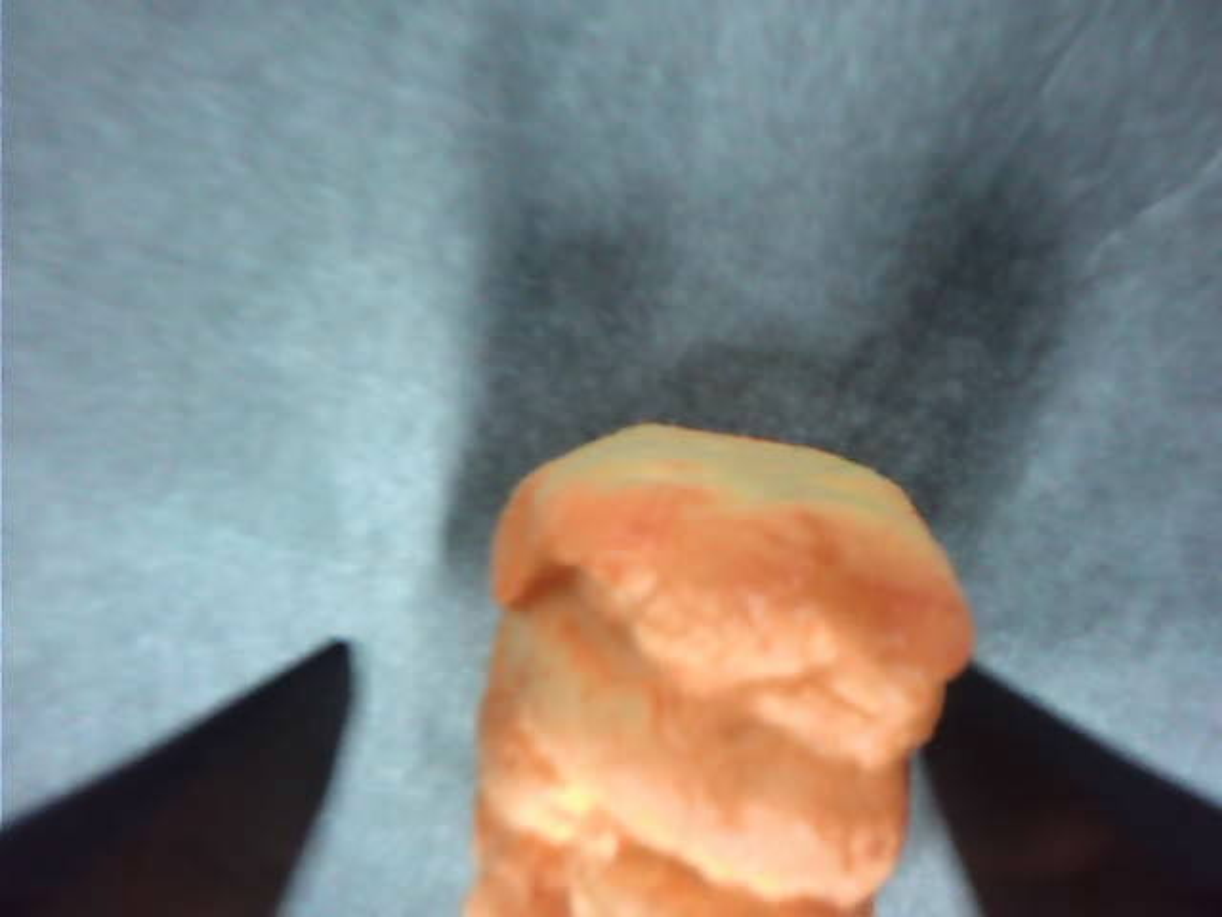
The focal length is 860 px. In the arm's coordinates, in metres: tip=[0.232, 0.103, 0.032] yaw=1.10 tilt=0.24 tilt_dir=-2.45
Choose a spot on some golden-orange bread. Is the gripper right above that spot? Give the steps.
Golden-orange bread: pixel (736, 631)
Where the gripper would land: (633, 662)
Error right in the picture: about 0.016 m
Error up in the picture: about 0.018 m
Picture right, in the arm's axes = (cos(yaw), sin(yaw)) = (cos(1.10), sin(1.10)) = (0.454, 0.891)
Picture up, in the arm's axes = (-sin(yaw), cos(yaw)) = (-0.891, 0.454)
Move = error right * picture right + error up * picture up = 0.016 * (0.454, 0.891) + 0.018 * (-0.891, 0.454) = (-0.009, 0.022) m
New position = tip + move = (0.232, 0.103) + (-0.009, 0.022) = (0.223, 0.125) m
Distance to move = sqrt((-0.009)^2 + 0.022^2) = 0.024 m
Lined up (within 0.02 m)? 0.024 >= 0.02, so no
